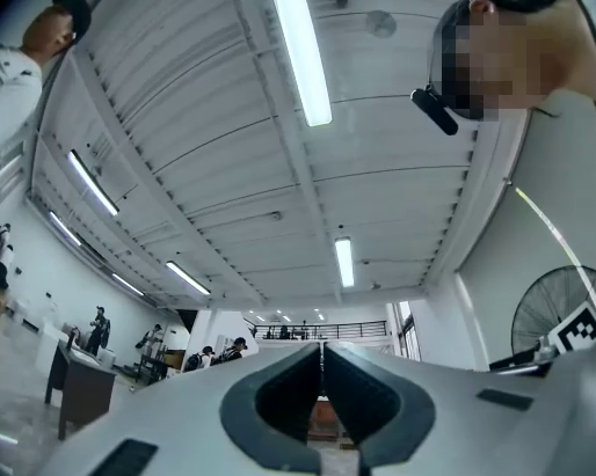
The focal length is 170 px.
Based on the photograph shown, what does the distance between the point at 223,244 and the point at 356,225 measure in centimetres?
214.2

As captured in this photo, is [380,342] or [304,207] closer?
[304,207]

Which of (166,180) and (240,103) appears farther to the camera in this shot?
(166,180)

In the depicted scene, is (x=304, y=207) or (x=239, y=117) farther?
(x=304, y=207)

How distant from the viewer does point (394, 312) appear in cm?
585.8

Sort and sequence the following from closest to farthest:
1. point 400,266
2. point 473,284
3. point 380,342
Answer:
1. point 473,284
2. point 400,266
3. point 380,342

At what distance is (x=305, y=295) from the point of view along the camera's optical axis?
154.57 inches

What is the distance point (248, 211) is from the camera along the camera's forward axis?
2.275 meters

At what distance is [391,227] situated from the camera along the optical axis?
2.183 metres

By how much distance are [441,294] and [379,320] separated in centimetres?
396.3

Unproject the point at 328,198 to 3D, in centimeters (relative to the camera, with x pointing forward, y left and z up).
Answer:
(200.9, -35.5, 46.9)

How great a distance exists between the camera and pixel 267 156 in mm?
1728

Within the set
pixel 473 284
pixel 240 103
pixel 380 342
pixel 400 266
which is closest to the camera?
pixel 240 103

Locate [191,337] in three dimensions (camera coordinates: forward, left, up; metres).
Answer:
(4.163, 3.112, -2.756)

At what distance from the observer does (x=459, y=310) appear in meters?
1.890

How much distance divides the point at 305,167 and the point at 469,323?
10.258ft

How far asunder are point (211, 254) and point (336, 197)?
2245 millimetres

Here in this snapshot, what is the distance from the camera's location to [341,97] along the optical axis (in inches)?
49.28

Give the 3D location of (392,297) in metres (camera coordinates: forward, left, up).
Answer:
(3.326, -2.067, -1.289)

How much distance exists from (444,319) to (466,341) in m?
0.731

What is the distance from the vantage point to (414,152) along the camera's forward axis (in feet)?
4.743

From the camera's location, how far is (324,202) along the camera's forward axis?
205.1 centimetres

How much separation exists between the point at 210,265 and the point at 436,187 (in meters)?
3.967
